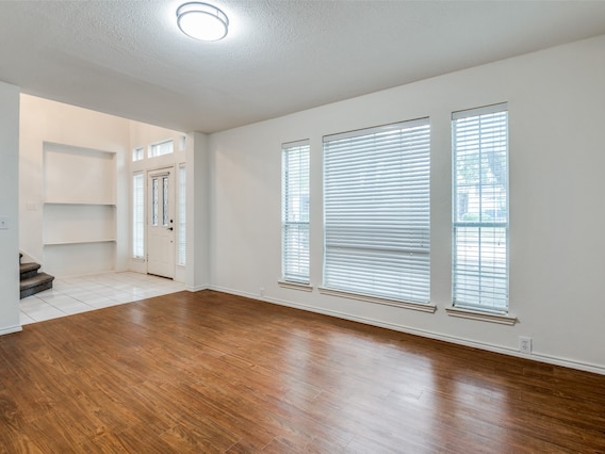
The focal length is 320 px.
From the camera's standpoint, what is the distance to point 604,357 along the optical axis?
2.53 m

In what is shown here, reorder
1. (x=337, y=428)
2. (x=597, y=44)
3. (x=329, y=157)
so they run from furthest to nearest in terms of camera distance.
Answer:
1. (x=329, y=157)
2. (x=597, y=44)
3. (x=337, y=428)

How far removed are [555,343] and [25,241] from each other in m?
7.84

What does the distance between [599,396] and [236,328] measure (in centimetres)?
309

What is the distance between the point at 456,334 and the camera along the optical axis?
3154mm

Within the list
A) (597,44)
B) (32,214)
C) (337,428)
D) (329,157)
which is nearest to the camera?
(337,428)

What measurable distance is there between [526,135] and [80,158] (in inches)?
298

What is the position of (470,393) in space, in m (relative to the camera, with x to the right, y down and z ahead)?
(1.19, 1.18, 2.26)

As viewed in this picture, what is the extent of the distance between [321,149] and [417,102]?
1250 millimetres

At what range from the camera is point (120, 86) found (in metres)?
3.33

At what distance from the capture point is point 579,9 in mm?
2205

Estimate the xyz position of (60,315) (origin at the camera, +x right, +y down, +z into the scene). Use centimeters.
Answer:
(-310, 113, 394)

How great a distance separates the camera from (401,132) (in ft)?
11.4

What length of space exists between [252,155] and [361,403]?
12.2ft

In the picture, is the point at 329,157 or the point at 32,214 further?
the point at 32,214

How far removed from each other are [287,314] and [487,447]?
2.63 m

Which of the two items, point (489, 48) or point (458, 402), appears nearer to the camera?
point (458, 402)

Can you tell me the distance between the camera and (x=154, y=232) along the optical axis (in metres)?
6.60

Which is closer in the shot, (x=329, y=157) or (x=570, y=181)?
(x=570, y=181)

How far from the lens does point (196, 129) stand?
16.9 ft

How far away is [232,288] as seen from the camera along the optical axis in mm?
5145

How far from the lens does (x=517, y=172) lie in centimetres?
284

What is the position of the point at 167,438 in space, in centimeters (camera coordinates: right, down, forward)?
(-76, 119, 176)
